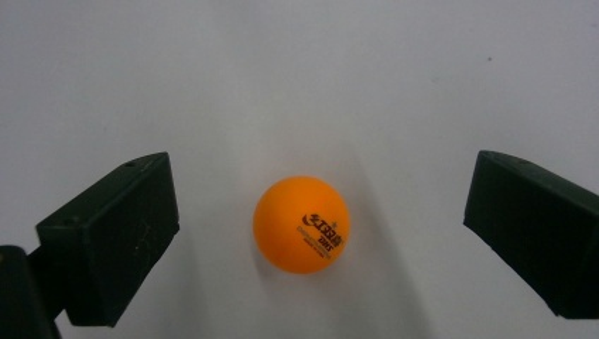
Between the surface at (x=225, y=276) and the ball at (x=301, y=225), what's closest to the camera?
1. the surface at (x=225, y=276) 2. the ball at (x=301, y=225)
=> 2
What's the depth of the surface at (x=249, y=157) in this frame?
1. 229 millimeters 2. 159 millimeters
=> 2
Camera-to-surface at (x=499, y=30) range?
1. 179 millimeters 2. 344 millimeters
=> 1
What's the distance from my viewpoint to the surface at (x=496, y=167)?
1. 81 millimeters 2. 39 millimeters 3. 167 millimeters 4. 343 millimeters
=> 1
